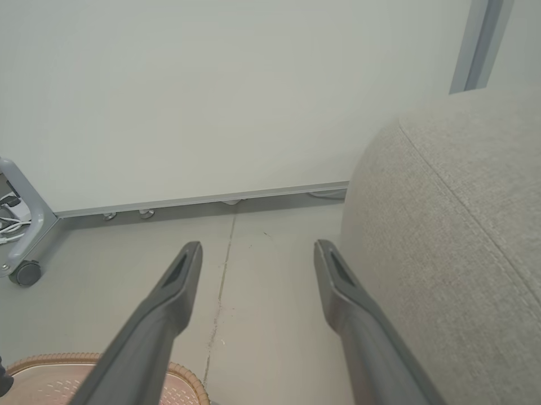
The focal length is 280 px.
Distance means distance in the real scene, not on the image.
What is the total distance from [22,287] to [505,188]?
0.88 m

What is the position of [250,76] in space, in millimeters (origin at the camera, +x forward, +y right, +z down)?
(524, -38, -231)

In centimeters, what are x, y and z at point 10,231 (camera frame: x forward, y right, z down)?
(77.5, -79.5, 8.6)

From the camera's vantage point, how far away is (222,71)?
0.52 metres

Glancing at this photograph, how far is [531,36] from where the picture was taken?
50.1 centimetres

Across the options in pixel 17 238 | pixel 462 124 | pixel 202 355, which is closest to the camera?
pixel 462 124

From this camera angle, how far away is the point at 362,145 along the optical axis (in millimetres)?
619

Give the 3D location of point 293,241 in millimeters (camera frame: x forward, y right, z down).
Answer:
(644, 53, 92)

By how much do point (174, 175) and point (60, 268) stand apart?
0.38m

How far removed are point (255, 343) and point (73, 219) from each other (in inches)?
27.77

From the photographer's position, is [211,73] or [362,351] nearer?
[362,351]

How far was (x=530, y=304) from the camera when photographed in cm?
12.3

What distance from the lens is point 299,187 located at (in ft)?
2.23

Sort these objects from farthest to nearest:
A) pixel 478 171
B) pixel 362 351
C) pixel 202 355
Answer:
pixel 202 355 > pixel 478 171 > pixel 362 351

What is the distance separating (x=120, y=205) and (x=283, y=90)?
0.49 metres

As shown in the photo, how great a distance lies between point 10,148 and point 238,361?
2.223 ft

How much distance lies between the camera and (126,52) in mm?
488

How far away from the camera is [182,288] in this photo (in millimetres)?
80

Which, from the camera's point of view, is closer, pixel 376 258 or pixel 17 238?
pixel 376 258

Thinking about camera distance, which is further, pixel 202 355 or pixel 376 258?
pixel 202 355

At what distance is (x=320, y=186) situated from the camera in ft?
2.23

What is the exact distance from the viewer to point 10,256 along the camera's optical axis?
585 mm

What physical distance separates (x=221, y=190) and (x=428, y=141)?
504 millimetres
